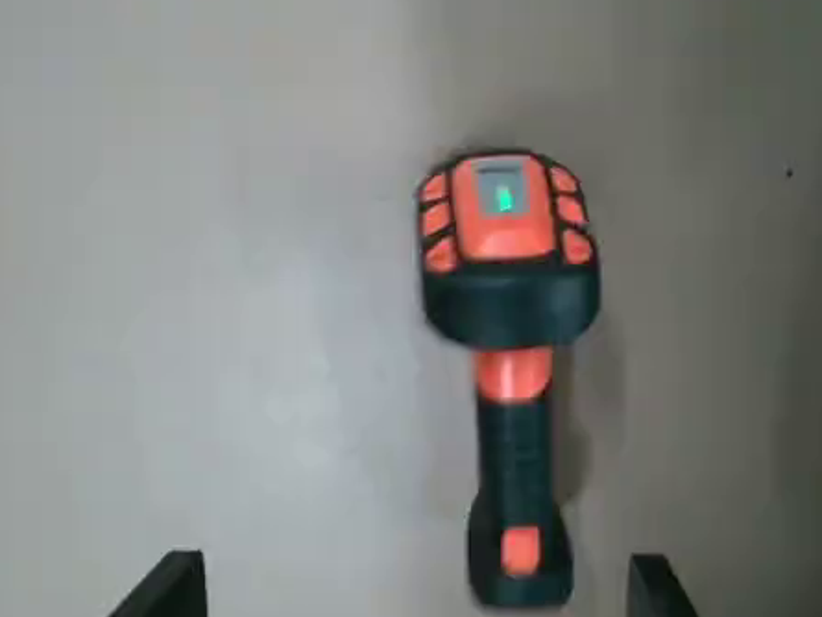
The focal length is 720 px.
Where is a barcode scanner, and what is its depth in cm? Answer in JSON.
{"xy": [507, 244], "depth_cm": 26.6}
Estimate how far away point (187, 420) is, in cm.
36.7
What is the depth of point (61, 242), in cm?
34.4
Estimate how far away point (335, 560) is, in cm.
38.8
